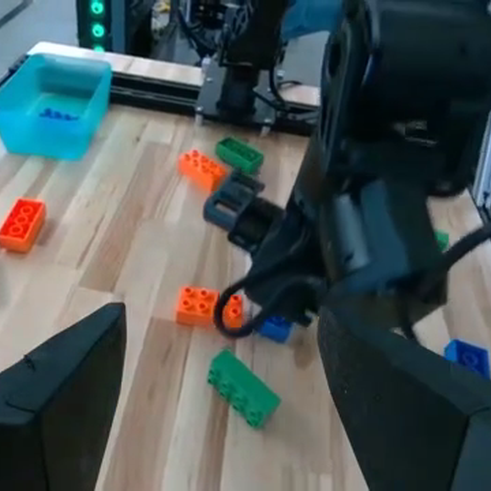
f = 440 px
the green block seen at (239, 386) aperture needed - 1.2 inches.
the green block seen at (239, 386) length estimate - 2.5 inches.
depth to the red-orange block seen at (18, 232) - 18.5 inches.
